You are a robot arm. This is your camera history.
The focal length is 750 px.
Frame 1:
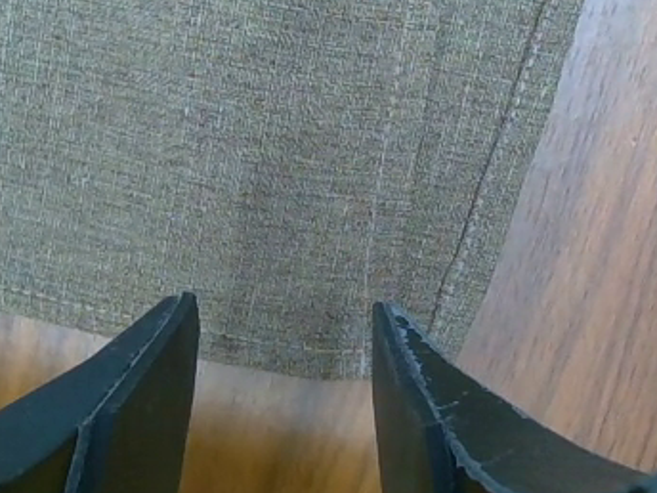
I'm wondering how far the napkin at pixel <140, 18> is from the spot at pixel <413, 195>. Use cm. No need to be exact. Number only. 8
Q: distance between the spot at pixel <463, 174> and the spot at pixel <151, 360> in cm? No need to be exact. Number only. 10
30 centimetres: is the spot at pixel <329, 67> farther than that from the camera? No
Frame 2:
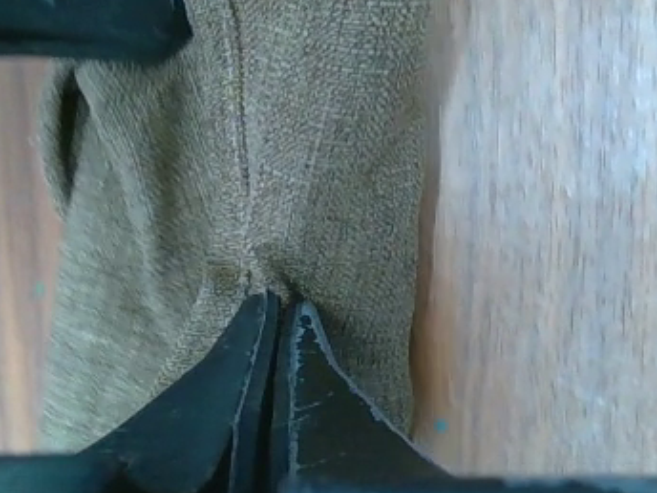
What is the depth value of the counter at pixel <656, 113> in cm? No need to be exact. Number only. 15
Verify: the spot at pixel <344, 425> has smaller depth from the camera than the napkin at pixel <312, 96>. Yes
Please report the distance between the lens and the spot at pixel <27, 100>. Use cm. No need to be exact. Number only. 18
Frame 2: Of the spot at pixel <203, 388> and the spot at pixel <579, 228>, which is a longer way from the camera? spot at pixel <579, 228>
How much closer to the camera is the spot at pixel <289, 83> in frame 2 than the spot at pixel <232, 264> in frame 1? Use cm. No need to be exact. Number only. 5
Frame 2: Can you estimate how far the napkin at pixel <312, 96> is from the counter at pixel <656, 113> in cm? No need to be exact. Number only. 7
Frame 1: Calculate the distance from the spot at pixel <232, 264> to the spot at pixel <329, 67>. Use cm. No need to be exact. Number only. 5
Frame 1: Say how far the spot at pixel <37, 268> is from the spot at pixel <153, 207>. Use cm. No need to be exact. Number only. 3
